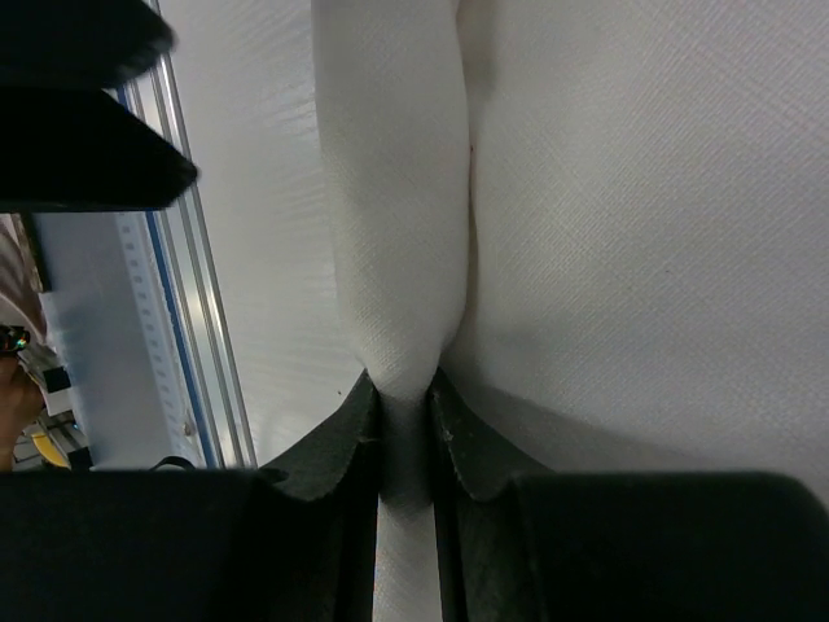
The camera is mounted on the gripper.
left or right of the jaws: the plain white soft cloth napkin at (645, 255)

right

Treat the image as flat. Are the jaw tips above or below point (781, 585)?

above

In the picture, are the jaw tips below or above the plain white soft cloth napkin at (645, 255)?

below

